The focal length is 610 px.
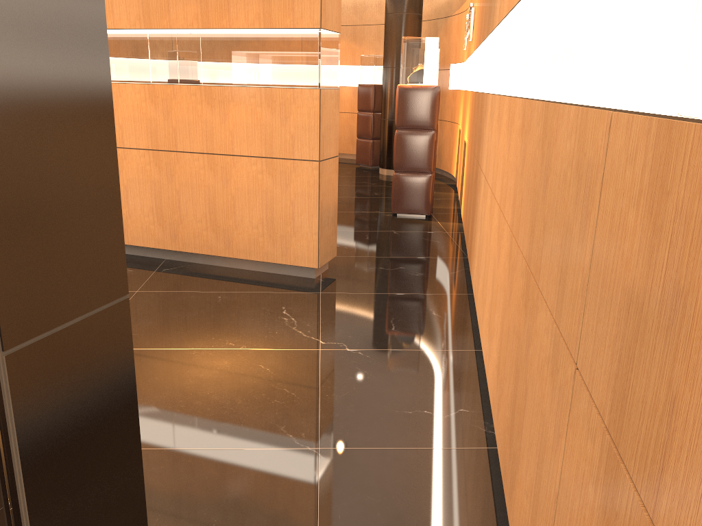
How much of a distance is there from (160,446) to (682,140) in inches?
92.5

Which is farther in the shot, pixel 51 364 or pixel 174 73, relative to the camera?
pixel 174 73

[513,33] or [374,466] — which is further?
[513,33]

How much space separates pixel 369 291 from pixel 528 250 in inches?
104

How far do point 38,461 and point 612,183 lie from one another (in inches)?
52.7

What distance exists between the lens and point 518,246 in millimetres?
2228

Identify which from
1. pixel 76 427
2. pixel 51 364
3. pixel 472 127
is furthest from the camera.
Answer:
pixel 472 127

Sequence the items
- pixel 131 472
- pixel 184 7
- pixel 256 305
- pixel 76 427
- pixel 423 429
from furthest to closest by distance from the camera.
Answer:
pixel 184 7, pixel 256 305, pixel 423 429, pixel 131 472, pixel 76 427

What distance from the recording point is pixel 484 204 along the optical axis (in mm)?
3814

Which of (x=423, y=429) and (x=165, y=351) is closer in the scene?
(x=423, y=429)

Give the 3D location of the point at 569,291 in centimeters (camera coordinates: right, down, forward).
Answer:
(49, 6, 136)

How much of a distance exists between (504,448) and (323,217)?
2780 mm

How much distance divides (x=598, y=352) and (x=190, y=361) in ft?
8.62

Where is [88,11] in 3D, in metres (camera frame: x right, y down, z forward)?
(-0.58, -0.56, 1.36)

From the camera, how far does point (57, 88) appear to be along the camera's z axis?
130 cm

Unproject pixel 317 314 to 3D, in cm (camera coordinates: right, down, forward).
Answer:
(-22, 35, 406)

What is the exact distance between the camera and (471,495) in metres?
2.30

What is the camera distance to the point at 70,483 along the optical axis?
1473 millimetres

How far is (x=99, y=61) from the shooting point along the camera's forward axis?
1403 millimetres

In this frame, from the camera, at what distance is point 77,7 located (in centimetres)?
132

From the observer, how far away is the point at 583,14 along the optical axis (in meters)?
1.42

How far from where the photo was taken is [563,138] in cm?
153

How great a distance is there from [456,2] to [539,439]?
30.7 feet
